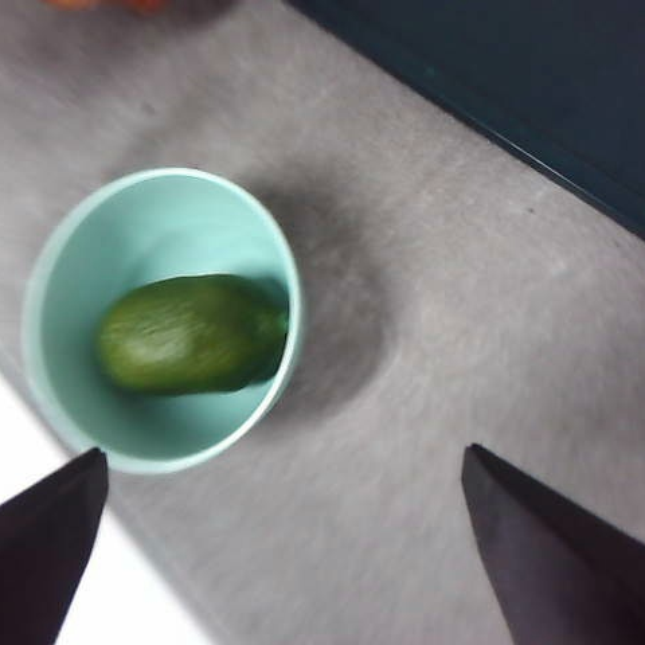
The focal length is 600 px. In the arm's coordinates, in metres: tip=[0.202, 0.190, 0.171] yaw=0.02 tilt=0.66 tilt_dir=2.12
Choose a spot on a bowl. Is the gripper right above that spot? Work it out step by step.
Bowl: pixel (112, 230)
Going straight down, the gripper lands at: (408, 452)
Gap right in the image ≈ -0.119 m
Gap up in the image ≈ 0.095 m
Image right, in the arm's axes = (cos(yaw), sin(yaw)) = (cos(0.02), sin(0.02)) = (1.000, 0.020)
Image up, in the arm's axes = (-sin(yaw), cos(yaw)) = (-0.020, 1.000)
Move = gap right * image right + gap up * image up = -0.119 * (1.000, 0.020) + 0.095 * (-0.020, 1.000) = (-0.121, 0.093) m
Target = tip + move = (0.202, 0.190) + (-0.121, 0.093) = (0.081, 0.283) m
Length of the move = sqrt((-0.121)^2 + 0.093^2) = 0.153 m
Lined up (within 0.02 m)? 0.153 >= 0.02, so no
